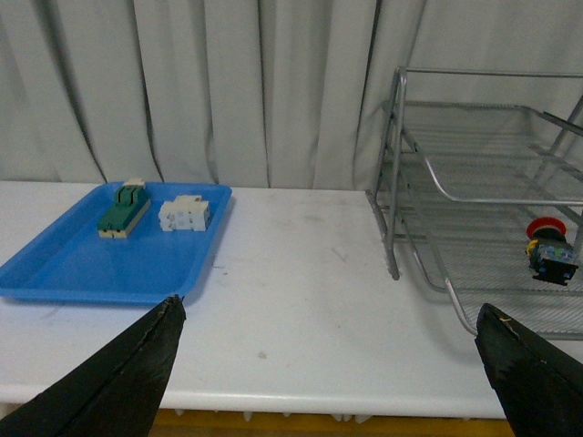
**Question:** 16 centimeters wide hole, the white blocky component pass or not
A. No
B. Yes
**Answer:** B. Yes

**Question:** distance camera the white blocky component
A. 58.8 centimeters
B. 116.7 centimeters
**Answer:** A. 58.8 centimeters

**Question:** From where this photo was taken, how far away is the green terminal block?
A. 60.9 centimeters
B. 32.6 centimeters
C. 113.7 centimeters
**Answer:** A. 60.9 centimeters

